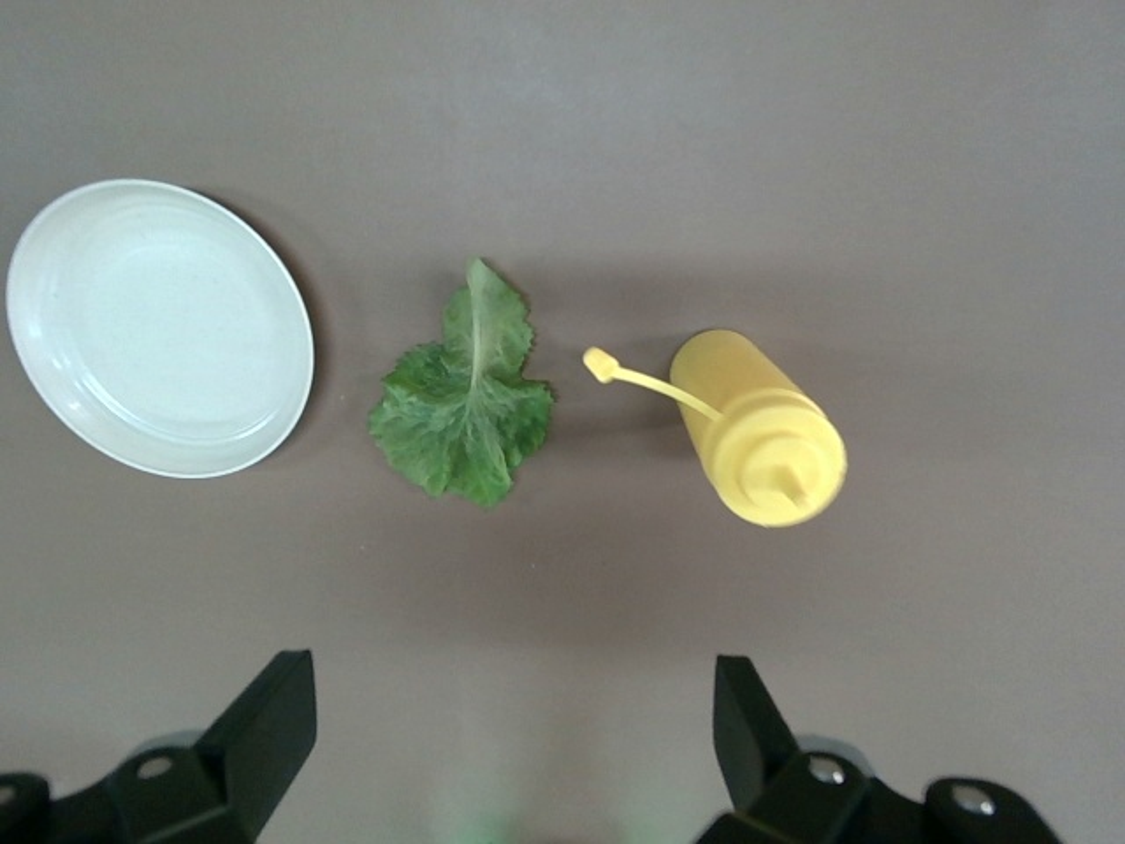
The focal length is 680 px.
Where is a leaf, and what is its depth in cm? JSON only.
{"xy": [459, 417], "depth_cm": 46.5}
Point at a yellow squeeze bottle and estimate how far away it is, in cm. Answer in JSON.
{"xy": [767, 447], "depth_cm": 30.8}
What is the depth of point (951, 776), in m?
0.591
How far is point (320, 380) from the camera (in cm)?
47.8
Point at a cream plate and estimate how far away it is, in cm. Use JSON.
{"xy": [159, 320], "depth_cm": 45.9}
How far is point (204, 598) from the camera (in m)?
0.539
